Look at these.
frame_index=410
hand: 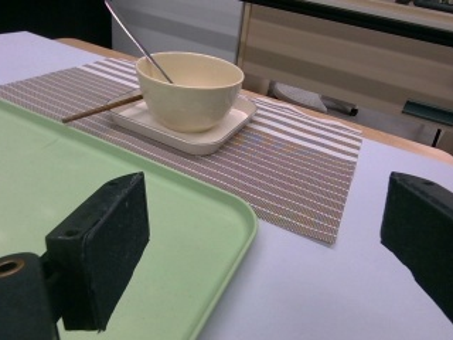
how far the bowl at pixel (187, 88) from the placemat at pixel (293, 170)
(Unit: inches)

The segment joining the bowl at pixel (187, 88) and the placemat at pixel (293, 170) has a length of 5.4 in.

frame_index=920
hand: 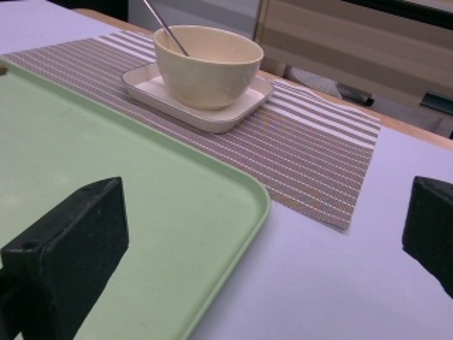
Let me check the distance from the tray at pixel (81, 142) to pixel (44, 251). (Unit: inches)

The actual distance between the tray at pixel (81, 142) and pixel (44, 251) is close to 9.3 in.

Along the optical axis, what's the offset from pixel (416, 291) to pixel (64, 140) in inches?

How much farther pixel (64, 140) is than pixel (416, 291) from the camera: 2.5 in.

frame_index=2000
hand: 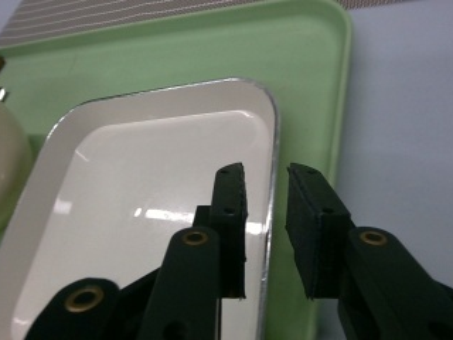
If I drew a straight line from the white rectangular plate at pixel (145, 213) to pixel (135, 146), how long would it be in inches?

The distance from the white rectangular plate at pixel (145, 213) to pixel (135, 146) is 1.8 in.

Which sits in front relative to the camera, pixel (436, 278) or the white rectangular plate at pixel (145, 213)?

Out of pixel (436, 278) and the white rectangular plate at pixel (145, 213), closest to the camera is pixel (436, 278).

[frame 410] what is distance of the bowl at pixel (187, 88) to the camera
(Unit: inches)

The depth of the bowl at pixel (187, 88) is 11.8 in.

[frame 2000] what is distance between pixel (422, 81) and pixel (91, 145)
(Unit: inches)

Pixel (422, 81) and pixel (91, 145) sit about 7.7 in from each other.

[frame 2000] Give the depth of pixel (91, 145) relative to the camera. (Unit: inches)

Pixel (91, 145) lies at roughly 8.2 in from the camera.

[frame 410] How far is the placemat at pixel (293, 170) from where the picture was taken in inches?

The picture puts the placemat at pixel (293, 170) at a depth of 12.9 in.

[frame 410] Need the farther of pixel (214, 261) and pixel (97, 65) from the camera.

Of pixel (214, 261) and pixel (97, 65), the more remote from the camera is pixel (97, 65).

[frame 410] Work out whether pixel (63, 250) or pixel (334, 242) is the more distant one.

As for pixel (63, 250) and pixel (334, 242), the farther away is pixel (334, 242).

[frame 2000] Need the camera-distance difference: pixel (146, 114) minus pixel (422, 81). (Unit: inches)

Pixel (146, 114) is farther from the camera than pixel (422, 81) by 2.2 in.

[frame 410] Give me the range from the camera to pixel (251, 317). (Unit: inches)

The distance between the lens and pixel (251, 317) is 7.4 in.

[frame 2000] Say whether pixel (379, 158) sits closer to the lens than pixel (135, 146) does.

Yes

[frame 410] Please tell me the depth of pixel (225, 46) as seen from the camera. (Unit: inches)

Looking through the camera, pixel (225, 46) is about 59.0 in away.

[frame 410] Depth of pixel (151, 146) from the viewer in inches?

In camera coordinates, pixel (151, 146) has a depth of 13.0 in.

